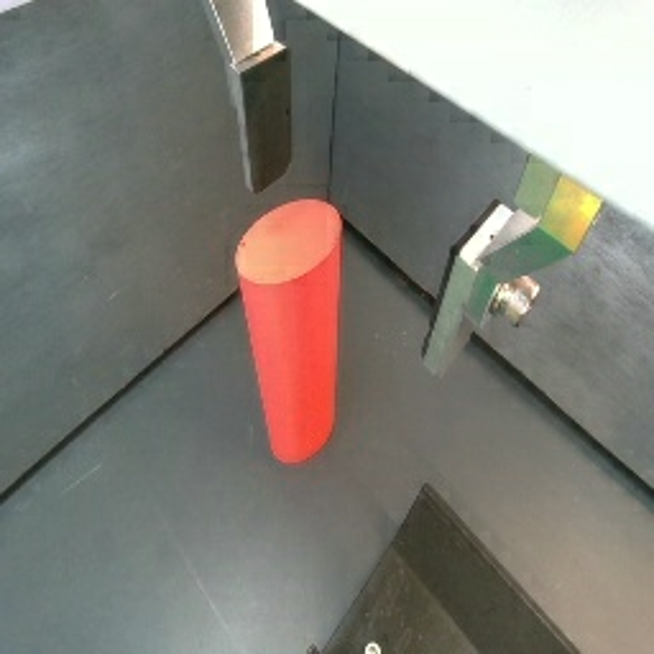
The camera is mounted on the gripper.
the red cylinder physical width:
46 mm
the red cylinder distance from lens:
180 mm
